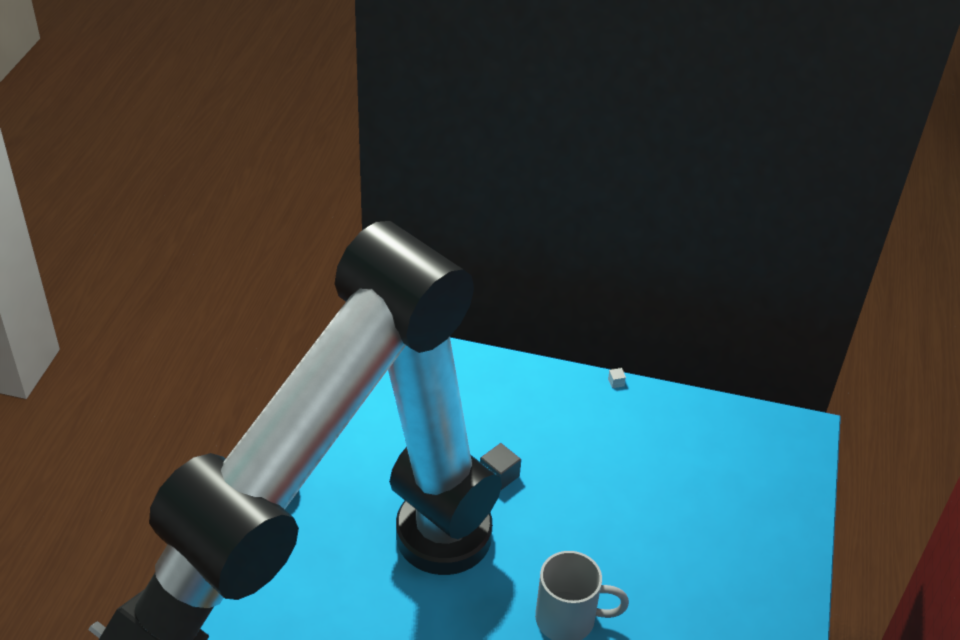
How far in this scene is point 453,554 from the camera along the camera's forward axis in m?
1.615

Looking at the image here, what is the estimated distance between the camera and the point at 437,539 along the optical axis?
162.2 cm

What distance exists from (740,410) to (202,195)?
6.732 ft

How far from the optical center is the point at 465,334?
2166 millimetres

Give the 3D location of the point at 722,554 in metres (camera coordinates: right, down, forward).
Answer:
(0.316, 0.305, 1.674)

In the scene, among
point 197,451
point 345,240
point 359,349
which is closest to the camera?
point 359,349

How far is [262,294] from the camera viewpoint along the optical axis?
10.607 feet

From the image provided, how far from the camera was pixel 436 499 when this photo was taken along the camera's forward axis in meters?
1.550

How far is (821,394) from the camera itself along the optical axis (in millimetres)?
2066

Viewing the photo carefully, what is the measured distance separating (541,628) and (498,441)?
1.006 ft

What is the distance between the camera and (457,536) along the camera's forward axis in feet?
5.182

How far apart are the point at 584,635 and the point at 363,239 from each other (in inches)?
23.77

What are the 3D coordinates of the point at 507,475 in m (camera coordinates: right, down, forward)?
(0.037, 0.208, 1.722)

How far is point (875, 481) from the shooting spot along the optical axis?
9.449 ft

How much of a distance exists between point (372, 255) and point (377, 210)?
0.769 meters

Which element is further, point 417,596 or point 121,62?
point 121,62

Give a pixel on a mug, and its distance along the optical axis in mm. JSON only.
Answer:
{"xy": [572, 585], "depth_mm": 1606}

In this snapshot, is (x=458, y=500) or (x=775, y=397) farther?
(x=775, y=397)
